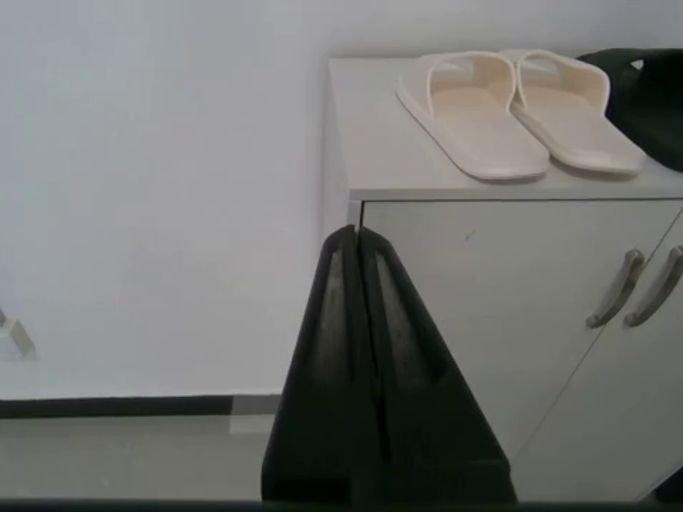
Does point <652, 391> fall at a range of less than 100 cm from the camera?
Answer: Yes
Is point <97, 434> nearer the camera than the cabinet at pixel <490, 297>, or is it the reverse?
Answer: cabinet at pixel <490, 297>
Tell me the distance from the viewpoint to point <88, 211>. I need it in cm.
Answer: 70.1
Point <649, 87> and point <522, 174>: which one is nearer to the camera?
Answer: point <522, 174>
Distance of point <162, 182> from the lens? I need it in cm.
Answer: 68.5
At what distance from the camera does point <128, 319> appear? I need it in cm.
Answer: 84.8
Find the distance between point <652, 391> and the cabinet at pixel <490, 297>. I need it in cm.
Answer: 31.5
